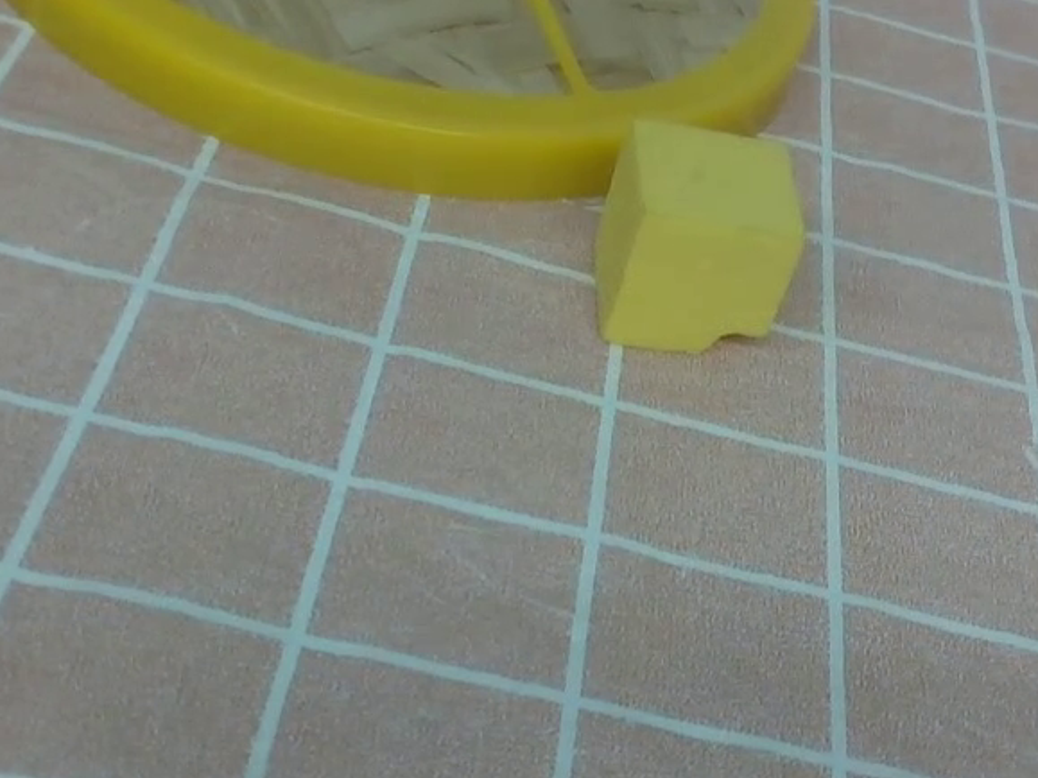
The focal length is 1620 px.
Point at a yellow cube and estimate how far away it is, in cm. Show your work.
Location: (701, 216)
Opposite edges: (682, 350), (718, 134)
Apparent size = sqrt((718 - 682)**2 + (350 - 134)**2) = 219 px
Real size ~ 4.6 cm
Depth = focal length * real size / apparent size = 1620 * 4.6 / 219 = 34.0 cm
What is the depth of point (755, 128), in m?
0.407
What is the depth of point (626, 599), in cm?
29.4
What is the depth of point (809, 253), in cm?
38.5
